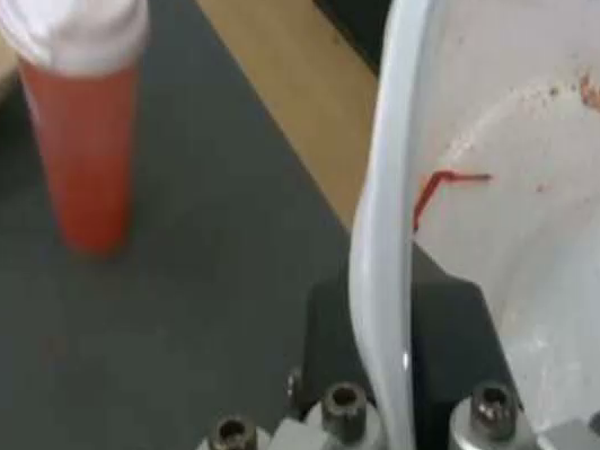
If you measured from the camera, would the surface at x=156, y=36 or the surface at x=502, y=449 be closer? the surface at x=502, y=449
Work out which of the surface at x=69, y=342 and the surface at x=200, y=107 is closer to the camera. the surface at x=69, y=342
Could you estimate how far the surface at x=106, y=347 is from the camera? Give it in centimetres. A rough figure will do. 45 centimeters
